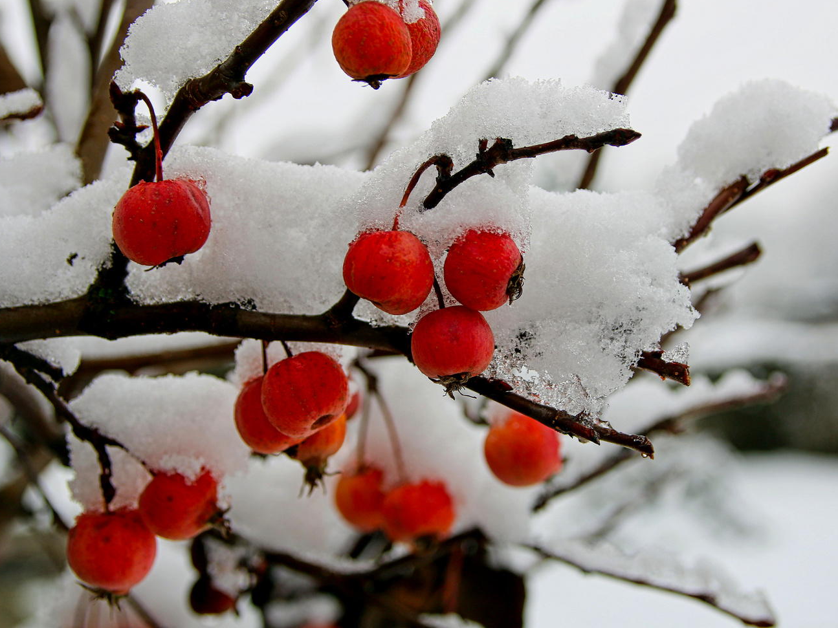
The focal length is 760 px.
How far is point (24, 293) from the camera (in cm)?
16.9
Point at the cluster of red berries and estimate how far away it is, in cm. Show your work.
Position in the image: (412, 283)
Endpoints: (351, 246), (490, 330)
Size in pixels = √((490 − 351)² + (330 − 246)²) = 162 px
Physical size ≈ 3.0 cm
Distance = focal length × physical size ÷ size in pixels = 760 × 3.0 ÷ 162 = 14.1 cm
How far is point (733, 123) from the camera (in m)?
0.200
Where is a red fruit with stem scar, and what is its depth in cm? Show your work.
Position in the image: (162, 215)
Endpoints: (149, 100), (158, 264)
Size in pixels = √((158 − 149)² + (264 − 100)²) = 164 px
Physical size ≈ 3.1 cm
Distance = focal length × physical size ÷ size in pixels = 760 × 3.1 ÷ 164 = 14.4 cm
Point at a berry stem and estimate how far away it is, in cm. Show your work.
Position in the image: (155, 134)
Endpoints: (138, 90), (162, 180)
Size in pixels = √((162 − 138)² + (180 − 90)²) = 93 px
Physical size ≈ 1.8 cm
Distance = focal length × physical size ÷ size in pixels = 760 × 1.8 ÷ 93 = 14.7 cm
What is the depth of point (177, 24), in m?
0.152
